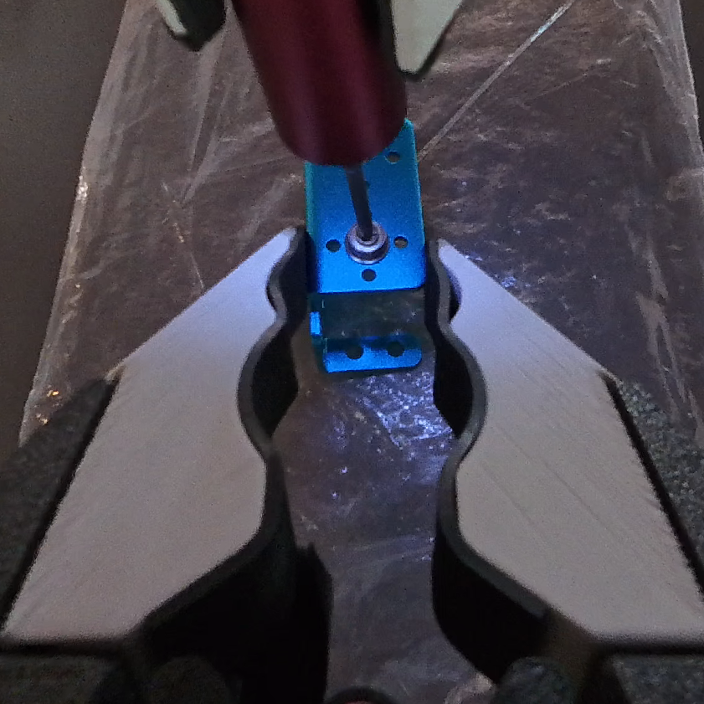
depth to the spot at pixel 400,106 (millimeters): 90
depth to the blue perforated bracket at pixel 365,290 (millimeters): 133
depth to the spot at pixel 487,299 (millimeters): 111
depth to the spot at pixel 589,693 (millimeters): 67
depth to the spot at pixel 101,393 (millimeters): 93
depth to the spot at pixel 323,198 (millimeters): 138
